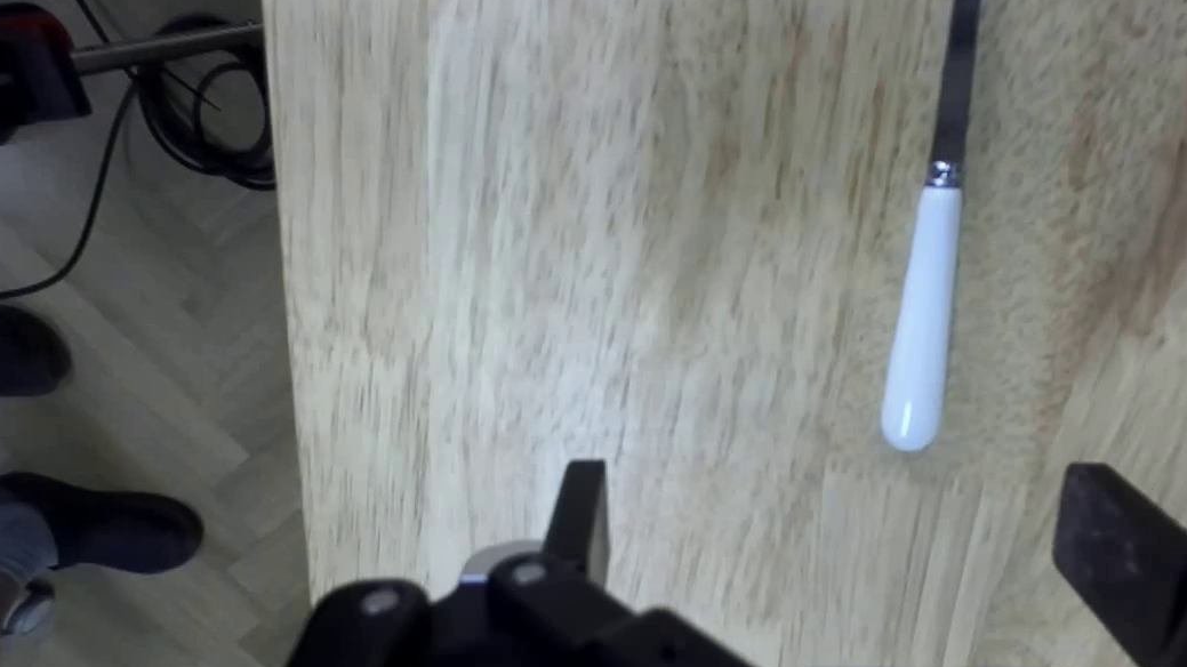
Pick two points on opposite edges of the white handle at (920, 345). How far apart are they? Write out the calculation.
True span ≈ 6.0 cm
Endpoints: (906, 450), (943, 187)
Span in the image = √((943 - 906)² + (450 - 187)²) = 266 px
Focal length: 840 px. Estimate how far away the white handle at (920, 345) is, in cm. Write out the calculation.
Depth = focal length × true span / span in the image = 840 × 6.0 / 266 = 18.9 cm
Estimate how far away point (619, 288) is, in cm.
19.7
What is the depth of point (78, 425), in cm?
109.9
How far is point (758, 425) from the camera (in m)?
0.21
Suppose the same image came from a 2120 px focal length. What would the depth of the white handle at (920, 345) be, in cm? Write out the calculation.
Depth = focal length × true span / span in the image = 2120 × 6.0 / 266 = 47.8 cm
